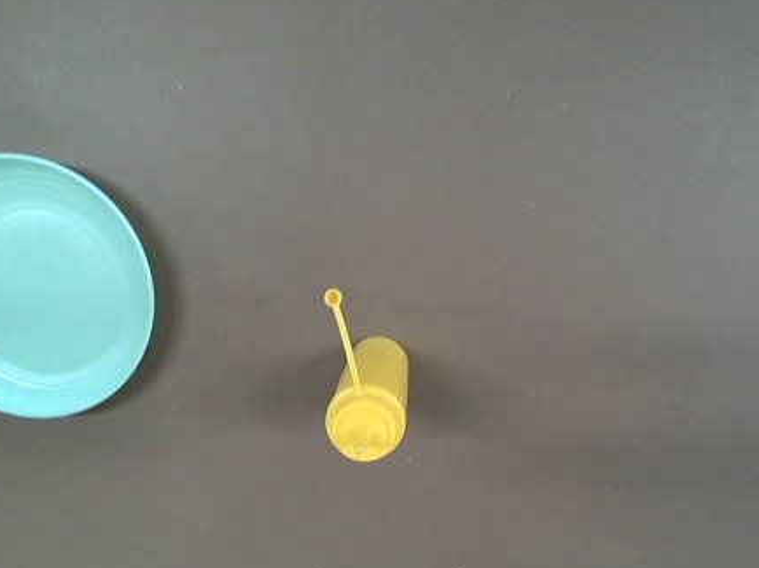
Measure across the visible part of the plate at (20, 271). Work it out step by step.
Real size ≈ 19.9 cm
Edges: (22, 154), (22, 415)
Size in the image = 415 − 154 = 261 px
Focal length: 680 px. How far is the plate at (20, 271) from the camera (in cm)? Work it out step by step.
Distance from the camera = focal length × real size / size in the image = 680 × 19.9 / 261 = 51.8 cm
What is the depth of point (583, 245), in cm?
51.0
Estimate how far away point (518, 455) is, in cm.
55.7
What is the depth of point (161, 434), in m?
0.56
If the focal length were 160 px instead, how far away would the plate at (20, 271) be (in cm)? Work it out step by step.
Distance from the camera = focal length × real size / size in the image = 160 × 19.9 / 261 = 12.2 cm
